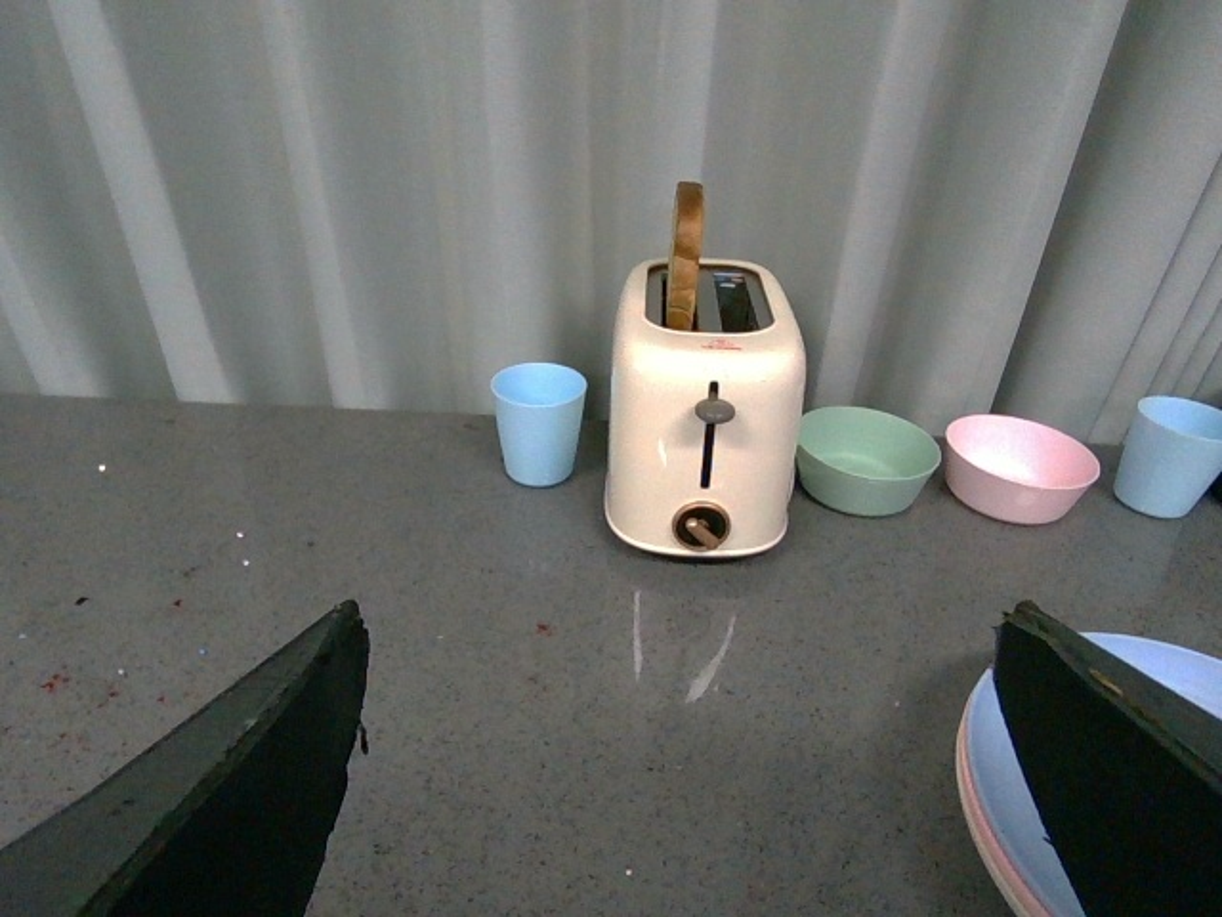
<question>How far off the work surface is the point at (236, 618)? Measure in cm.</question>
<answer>0.0 centimeters</answer>
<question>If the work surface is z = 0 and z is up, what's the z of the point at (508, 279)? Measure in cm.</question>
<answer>14.1 centimeters</answer>
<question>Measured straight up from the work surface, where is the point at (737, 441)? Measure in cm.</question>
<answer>11.1 centimeters</answer>
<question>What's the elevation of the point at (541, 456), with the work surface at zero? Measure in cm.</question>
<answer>3.4 centimeters</answer>
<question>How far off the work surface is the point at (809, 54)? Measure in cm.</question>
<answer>32.5 centimeters</answer>
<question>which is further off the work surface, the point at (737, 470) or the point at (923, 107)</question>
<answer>the point at (923, 107)</answer>
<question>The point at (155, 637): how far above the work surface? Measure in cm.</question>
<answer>0.0 centimeters</answer>
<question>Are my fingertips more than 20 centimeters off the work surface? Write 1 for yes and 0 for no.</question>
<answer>1</answer>
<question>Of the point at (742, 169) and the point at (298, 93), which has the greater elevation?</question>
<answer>the point at (298, 93)</answer>
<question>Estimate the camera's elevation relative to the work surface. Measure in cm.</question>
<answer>35.0 centimeters</answer>
